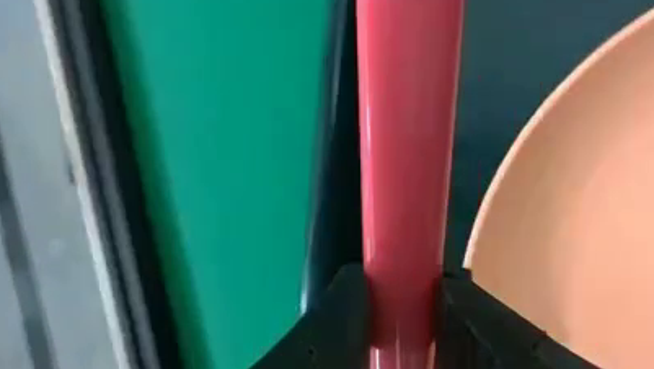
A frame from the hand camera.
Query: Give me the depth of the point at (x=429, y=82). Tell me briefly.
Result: Looks like 8.1 centimetres.
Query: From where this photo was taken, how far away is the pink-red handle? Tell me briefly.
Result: Roughly 8.3 centimetres.
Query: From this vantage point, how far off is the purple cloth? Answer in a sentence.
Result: I don't see any purple cloth in this image.
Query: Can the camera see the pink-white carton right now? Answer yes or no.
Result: No.
